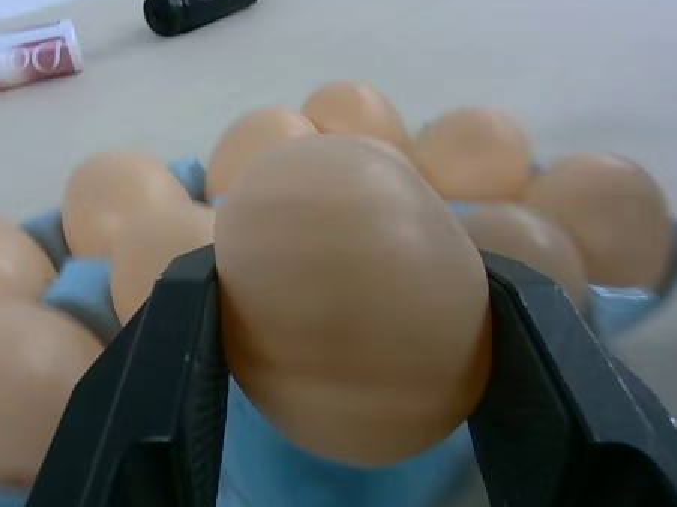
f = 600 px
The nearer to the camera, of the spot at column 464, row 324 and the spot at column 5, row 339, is the spot at column 464, row 324.
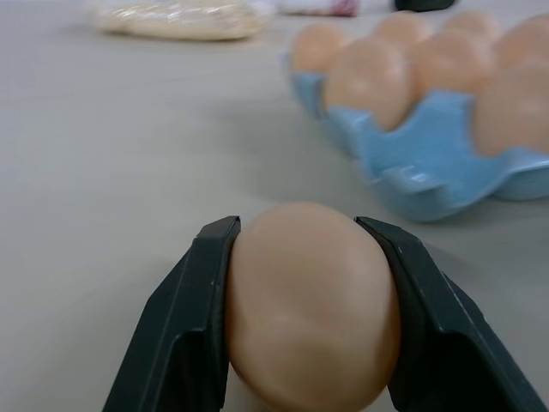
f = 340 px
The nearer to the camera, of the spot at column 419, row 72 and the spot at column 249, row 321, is the spot at column 249, row 321.
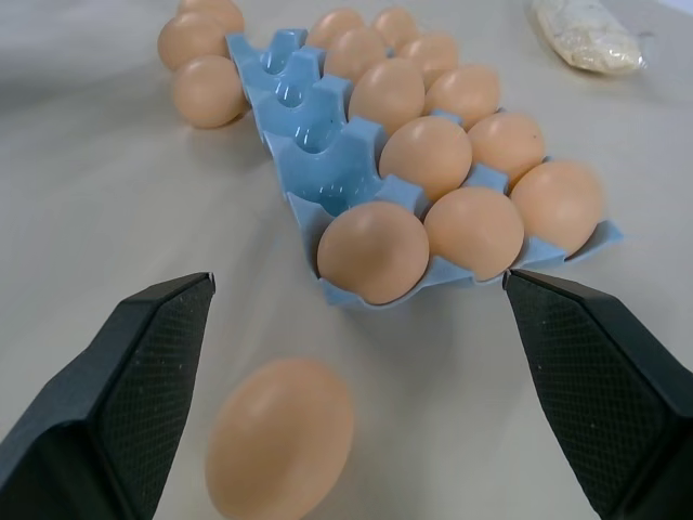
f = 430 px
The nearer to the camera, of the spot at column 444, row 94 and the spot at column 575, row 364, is the spot at column 575, row 364.
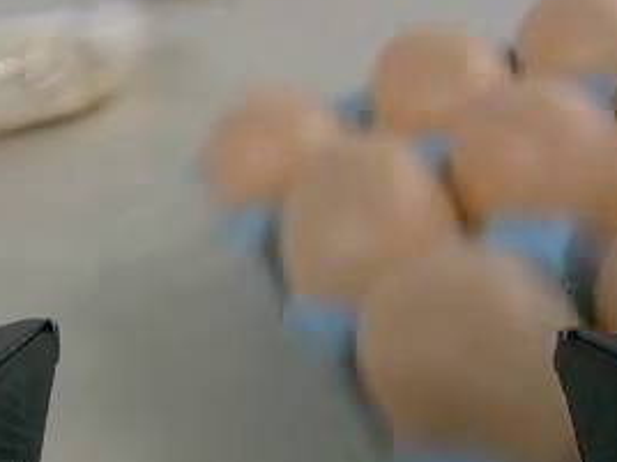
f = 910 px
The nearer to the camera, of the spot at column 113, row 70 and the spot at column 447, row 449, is the spot at column 447, row 449.
